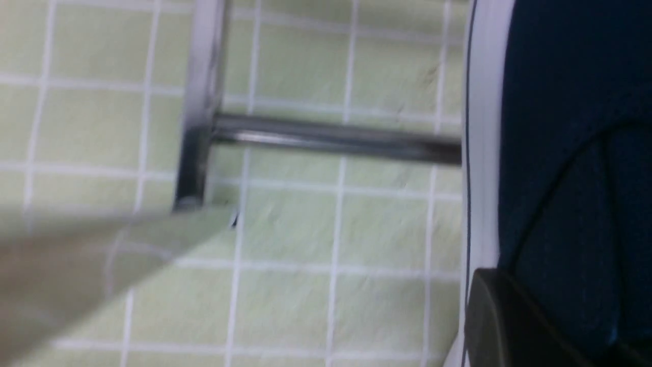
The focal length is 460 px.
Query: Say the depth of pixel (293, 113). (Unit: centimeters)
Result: 23.6 cm.
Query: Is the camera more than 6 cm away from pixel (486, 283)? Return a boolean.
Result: True
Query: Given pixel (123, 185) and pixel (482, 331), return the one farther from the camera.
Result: Pixel (123, 185).
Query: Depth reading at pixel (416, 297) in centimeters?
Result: 24.1 cm.
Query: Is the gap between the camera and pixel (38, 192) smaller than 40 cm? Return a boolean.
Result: True
